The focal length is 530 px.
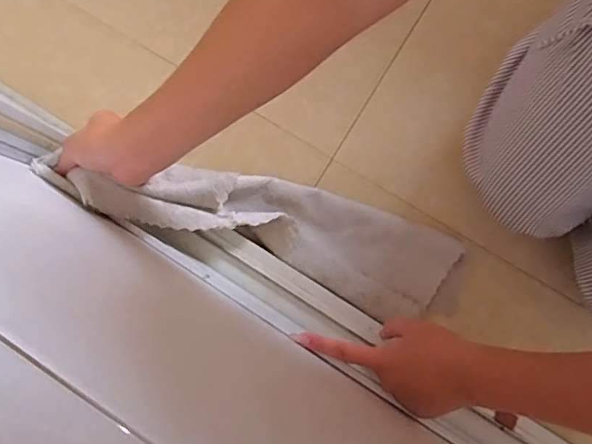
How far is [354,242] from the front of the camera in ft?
2.177

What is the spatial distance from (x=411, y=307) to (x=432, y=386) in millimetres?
202

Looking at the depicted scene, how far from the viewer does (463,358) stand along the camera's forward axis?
17.63 inches

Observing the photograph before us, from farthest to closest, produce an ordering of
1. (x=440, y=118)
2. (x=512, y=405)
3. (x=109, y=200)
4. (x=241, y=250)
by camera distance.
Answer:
1. (x=440, y=118)
2. (x=241, y=250)
3. (x=109, y=200)
4. (x=512, y=405)

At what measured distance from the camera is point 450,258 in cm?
66.3

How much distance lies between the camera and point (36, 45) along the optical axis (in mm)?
725

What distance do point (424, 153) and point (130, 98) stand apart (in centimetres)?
39.8

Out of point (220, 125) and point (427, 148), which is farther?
point (427, 148)

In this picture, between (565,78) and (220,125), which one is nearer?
(220,125)

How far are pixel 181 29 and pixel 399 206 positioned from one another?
37.8 centimetres

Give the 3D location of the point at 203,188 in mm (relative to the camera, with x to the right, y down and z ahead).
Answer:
(-97, -36, 550)

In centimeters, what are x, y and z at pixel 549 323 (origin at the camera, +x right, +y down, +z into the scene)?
(31.0, 12.4, 64.4)

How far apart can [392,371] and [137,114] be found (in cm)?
31.6

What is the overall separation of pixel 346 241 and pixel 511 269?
0.693 feet

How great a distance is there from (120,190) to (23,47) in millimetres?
363

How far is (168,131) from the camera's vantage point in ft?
1.437

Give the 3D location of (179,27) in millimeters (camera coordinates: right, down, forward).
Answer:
(-159, -265, 715)

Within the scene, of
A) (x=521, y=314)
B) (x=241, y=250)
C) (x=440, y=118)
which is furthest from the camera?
(x=440, y=118)

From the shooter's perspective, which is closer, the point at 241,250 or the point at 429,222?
the point at 241,250

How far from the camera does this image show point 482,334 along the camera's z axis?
2.122ft

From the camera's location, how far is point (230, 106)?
16.78 inches

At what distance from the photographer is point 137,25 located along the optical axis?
73.0cm

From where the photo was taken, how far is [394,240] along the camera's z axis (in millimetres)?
669
